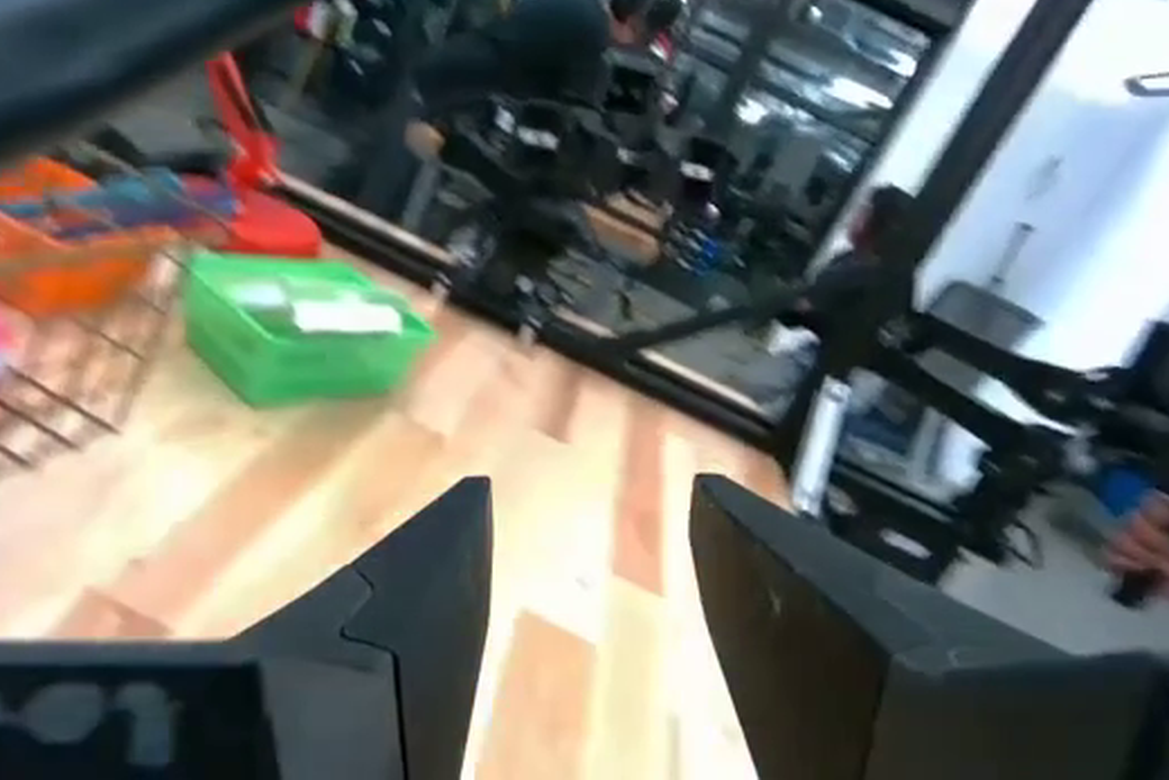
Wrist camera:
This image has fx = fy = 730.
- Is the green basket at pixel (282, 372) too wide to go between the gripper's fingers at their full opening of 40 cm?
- No.
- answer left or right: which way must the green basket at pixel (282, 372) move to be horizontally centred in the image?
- Right.
